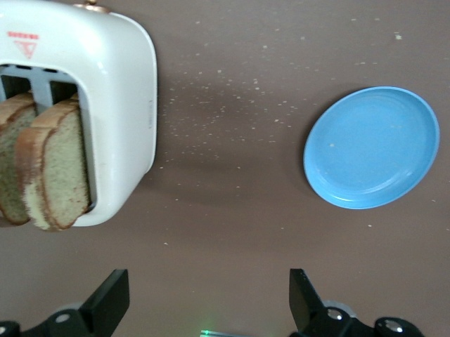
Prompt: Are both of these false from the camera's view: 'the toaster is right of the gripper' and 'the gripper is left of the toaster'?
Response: Yes.

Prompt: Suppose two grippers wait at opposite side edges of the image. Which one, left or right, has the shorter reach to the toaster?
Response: Left.

